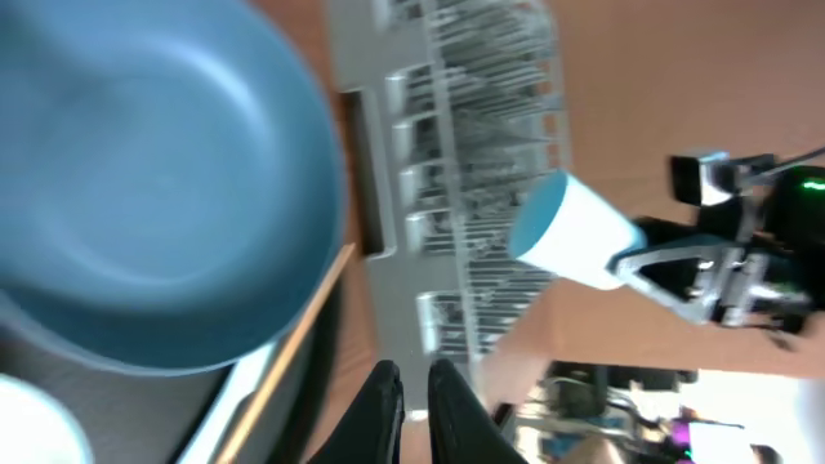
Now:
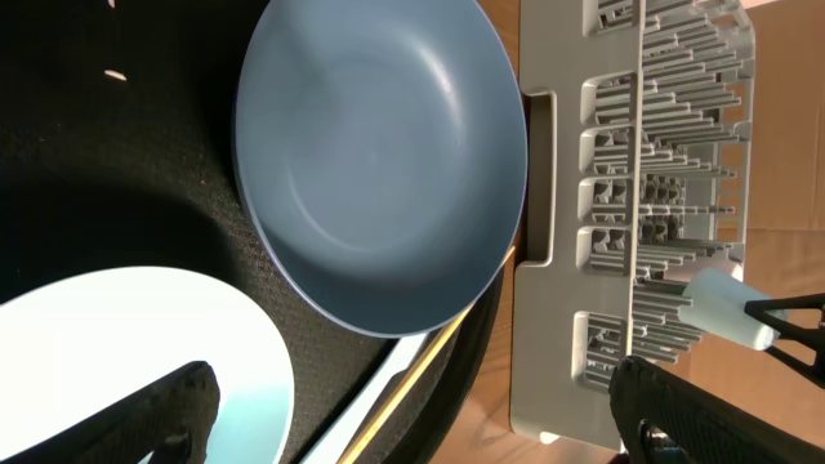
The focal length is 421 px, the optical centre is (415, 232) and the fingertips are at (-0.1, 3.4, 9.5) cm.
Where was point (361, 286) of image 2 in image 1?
[167, 323]
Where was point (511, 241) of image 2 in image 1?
[337, 242]
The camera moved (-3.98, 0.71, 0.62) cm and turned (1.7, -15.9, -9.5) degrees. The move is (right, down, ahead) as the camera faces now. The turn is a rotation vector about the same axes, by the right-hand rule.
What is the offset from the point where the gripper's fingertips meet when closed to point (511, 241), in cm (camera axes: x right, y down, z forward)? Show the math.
Match in image 1: (337, 242)
Lens distortion: small
With the camera's turn undone = (337, 242) rotated by (-1.7, 15.9, 9.5) degrees = (453, 251)
Parallax in x = 453 − 511 = -58 px
Pixels from centre = 453 − 415 = 38 px
Depth = (focal length × move right − pixels from centre × move ahead) ÷ parallax = (421 × (-3.98) − 38 × 0.62) ÷ (-58) = (-1675.58 − 23.56) ÷ (-58) = -1699.14 ÷ (-58) = 29.3 cm
Right of the camera = (x − centre x) × depth ÷ focal length = (511 − 415) × 29.3 ÷ 421 = 6.7 cm
Down from the camera = (y − centre y) × depth ÷ focal length = (241 − 232) × 29.3 ÷ 421 = 0.6 cm
From the fingertips = (right, down, depth) − fingertips = (6.7, 0.6, 29.3) − (-0.1, 3.4, 9.5) = (6.8, -2.8, 19.8) cm
Is that point where the fingertips would close? no
